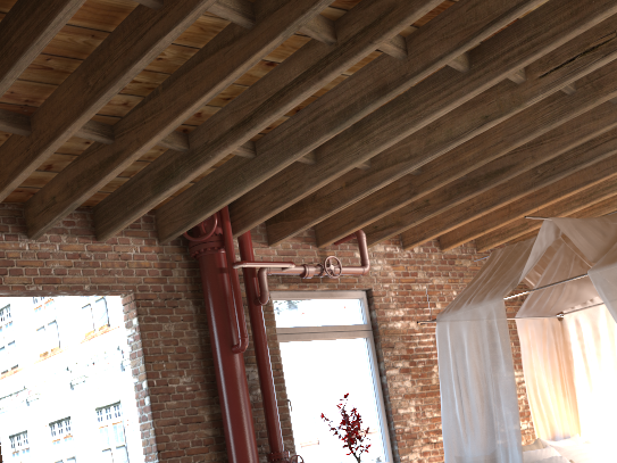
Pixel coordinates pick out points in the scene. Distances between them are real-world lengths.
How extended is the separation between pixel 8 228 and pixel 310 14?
3481 millimetres

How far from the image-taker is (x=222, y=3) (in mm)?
5451

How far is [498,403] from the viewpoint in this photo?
26.3 feet

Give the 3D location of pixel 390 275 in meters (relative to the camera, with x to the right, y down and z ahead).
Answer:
(0.83, 0.45, 10.26)

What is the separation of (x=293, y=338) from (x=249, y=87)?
325cm

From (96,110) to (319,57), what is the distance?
1344 mm

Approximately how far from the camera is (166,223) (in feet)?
27.9

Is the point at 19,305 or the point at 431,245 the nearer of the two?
the point at 431,245

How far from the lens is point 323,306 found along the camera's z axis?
969cm

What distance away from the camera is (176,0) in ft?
17.1

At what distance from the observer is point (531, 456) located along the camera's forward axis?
8.57 meters

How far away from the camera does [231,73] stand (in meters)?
5.84

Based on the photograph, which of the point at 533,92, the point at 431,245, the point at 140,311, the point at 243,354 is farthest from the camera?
the point at 431,245

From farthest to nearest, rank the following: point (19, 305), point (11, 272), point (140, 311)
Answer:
1. point (19, 305)
2. point (140, 311)
3. point (11, 272)

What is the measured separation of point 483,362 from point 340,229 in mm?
2068

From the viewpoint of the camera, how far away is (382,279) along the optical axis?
1017 cm

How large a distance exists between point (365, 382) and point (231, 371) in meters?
1.91

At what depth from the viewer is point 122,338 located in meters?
29.3

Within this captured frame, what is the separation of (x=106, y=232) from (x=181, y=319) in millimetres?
984

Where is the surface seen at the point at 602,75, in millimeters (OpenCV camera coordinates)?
(2095, -1093, 7402)

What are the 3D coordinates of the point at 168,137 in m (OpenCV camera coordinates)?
(-0.96, -0.63, 7.05)

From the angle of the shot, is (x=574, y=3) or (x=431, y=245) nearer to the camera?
(x=574, y=3)

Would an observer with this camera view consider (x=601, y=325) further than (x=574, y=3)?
Yes
